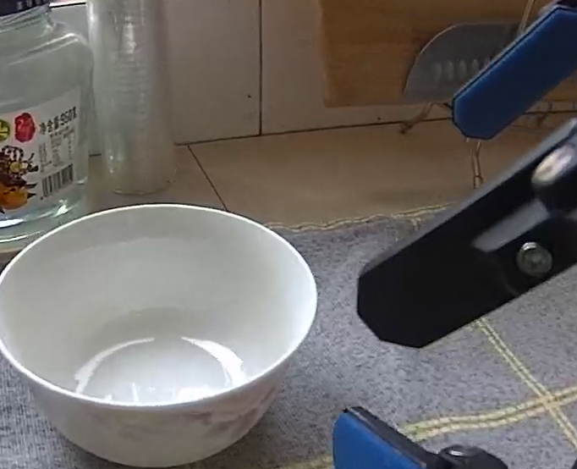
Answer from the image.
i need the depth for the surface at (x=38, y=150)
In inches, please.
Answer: approx. 11.3 in
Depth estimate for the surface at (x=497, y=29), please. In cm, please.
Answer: approx. 37.0 cm
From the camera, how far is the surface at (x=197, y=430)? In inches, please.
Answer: approx. 6.8 in
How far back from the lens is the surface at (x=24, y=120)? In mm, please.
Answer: approx. 273 mm
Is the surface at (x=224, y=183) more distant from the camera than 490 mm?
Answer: no
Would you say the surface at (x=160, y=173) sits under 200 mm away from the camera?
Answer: no
